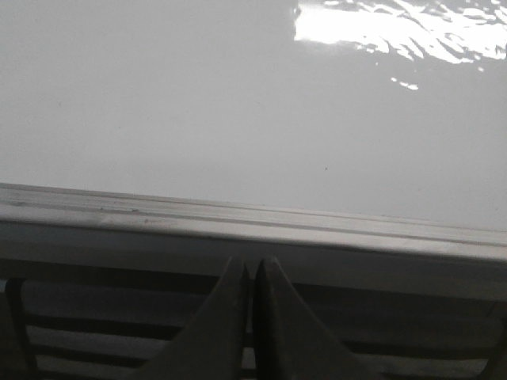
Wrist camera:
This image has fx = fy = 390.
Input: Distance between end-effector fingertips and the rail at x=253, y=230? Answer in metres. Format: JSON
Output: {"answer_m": 0.077}
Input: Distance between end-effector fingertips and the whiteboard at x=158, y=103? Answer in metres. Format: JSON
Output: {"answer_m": 0.133}
